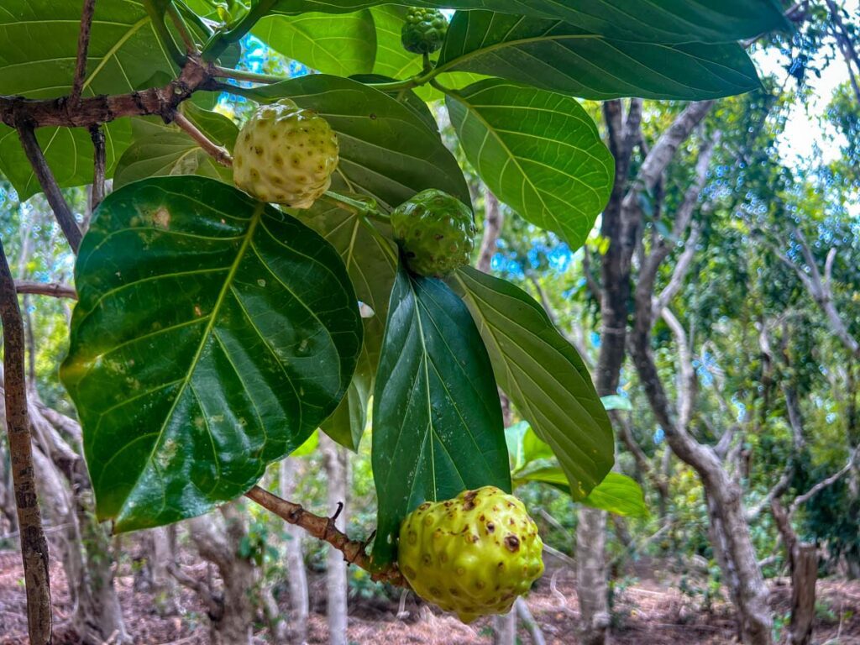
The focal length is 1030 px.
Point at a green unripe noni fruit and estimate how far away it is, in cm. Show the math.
Pixel: (471, 553)
Opposite edges: (397, 554), (542, 549)
Size in the image = sqrt((542 - 397)^2 + (554 - 549)^2) = 145 px
Physical size: about 6.3 cm
Distance = focal length * physical size / size in the image = 1030 * 6.3 / 145 = 44.8 cm
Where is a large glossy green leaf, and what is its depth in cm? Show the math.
Pixel: (201, 344)
Opposite edges: (151, 525), (242, 194)
Size in the image = sqrt((242 - 151)^2 + (525 - 194)^2) = 343 px
Physical size: about 15.5 cm
Distance = focal length * physical size / size in the image = 1030 * 15.5 / 343 = 46.5 cm
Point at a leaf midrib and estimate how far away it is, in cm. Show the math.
Pixel: (200, 347)
Opposite edges: (119, 520), (264, 205)
Size in the image = sqrt((264 - 119)^2 + (520 - 205)^2) = 347 px
Physical size: about 16.4 cm
Distance = focal length * physical size / size in the image = 1030 * 16.4 / 347 = 48.7 cm
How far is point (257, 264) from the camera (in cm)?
50.0
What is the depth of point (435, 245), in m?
0.536
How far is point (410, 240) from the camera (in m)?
0.536
